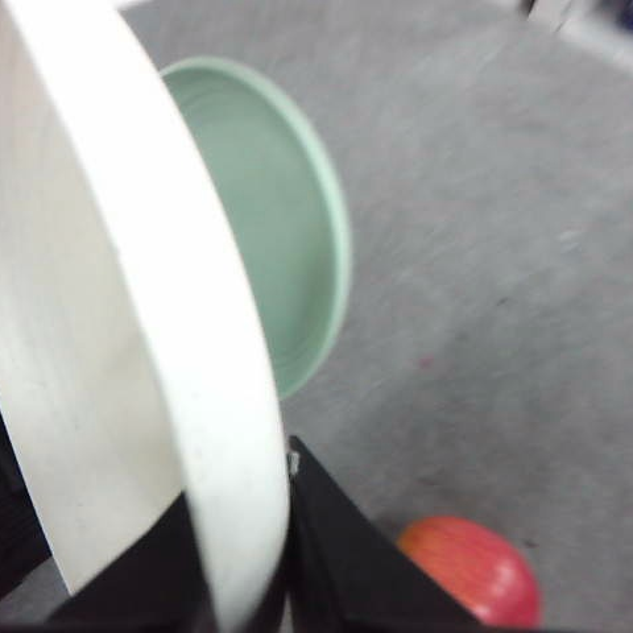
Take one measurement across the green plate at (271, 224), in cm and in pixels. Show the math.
Physical size ≈ 16.4 cm
Edge pixels: (225, 60), (330, 347)
Size in the image = sqrt((330 - 225)^2 + (347 - 60)^2) = 306 px
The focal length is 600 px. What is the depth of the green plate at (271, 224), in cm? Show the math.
Distance from the camera = focal length * physical size / size in the image = 600 * 16.4 / 306 = 32.2 cm
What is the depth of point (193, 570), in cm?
7.9
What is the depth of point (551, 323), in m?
0.47
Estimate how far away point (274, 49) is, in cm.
68.2
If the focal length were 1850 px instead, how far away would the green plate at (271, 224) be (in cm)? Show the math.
Distance from the camera = focal length * physical size / size in the image = 1850 * 16.4 / 306 = 99.2 cm
